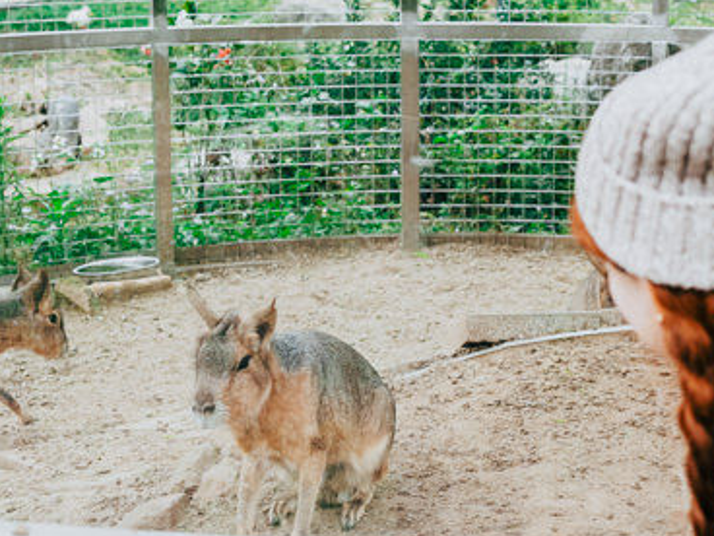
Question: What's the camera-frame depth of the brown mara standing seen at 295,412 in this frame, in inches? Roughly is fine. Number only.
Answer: 143

